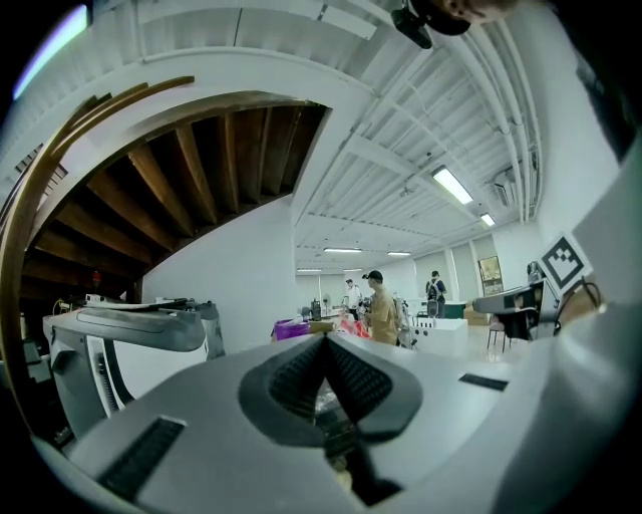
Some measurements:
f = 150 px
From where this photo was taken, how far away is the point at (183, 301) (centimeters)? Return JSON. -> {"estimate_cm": 49.9}
